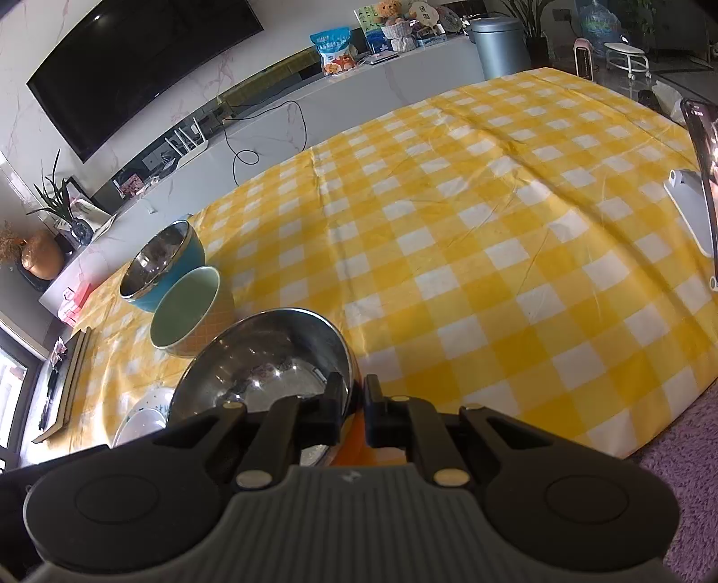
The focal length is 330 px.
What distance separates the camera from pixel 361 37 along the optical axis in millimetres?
1321

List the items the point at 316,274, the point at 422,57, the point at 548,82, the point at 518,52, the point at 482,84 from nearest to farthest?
the point at 316,274 → the point at 548,82 → the point at 482,84 → the point at 518,52 → the point at 422,57

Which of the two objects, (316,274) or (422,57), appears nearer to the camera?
(316,274)

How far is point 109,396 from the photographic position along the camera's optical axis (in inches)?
13.65

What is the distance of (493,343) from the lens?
0.215 meters

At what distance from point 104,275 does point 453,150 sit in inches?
83.09

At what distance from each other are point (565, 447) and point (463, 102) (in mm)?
556

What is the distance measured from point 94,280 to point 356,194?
82.06 inches

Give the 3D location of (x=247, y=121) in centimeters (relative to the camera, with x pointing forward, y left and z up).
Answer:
(137.2, 49.5, 85.5)

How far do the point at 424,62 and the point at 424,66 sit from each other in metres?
0.024

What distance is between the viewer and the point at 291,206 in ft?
1.432

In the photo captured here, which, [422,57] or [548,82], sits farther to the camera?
[422,57]

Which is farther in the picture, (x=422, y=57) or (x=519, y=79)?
(x=422, y=57)

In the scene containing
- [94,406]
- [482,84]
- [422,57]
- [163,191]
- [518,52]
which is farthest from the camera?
[163,191]

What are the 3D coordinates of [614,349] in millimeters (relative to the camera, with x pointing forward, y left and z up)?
(172, -172, -31)

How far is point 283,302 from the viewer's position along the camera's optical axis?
0.323m

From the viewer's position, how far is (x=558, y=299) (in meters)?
0.212

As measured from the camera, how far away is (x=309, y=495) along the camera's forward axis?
0.052 meters

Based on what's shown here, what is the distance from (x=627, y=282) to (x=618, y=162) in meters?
0.180

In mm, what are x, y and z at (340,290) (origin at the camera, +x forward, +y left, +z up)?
(302, 11, 11)

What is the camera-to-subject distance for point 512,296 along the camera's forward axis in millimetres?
230

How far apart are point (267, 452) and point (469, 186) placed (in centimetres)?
33.2

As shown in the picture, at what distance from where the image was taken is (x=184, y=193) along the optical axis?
1.489 meters
